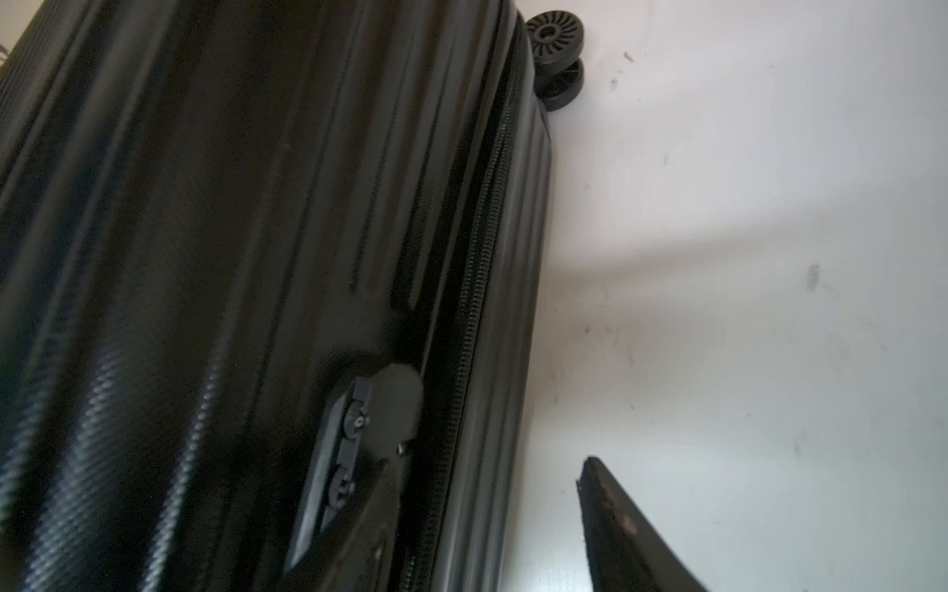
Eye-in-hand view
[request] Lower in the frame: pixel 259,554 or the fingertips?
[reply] In the frame, pixel 259,554 appears lower than the fingertips.
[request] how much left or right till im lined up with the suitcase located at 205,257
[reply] I'd say 59 mm left.
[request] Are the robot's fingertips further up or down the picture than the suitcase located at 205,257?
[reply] In the picture, the robot's fingertips appear further down.
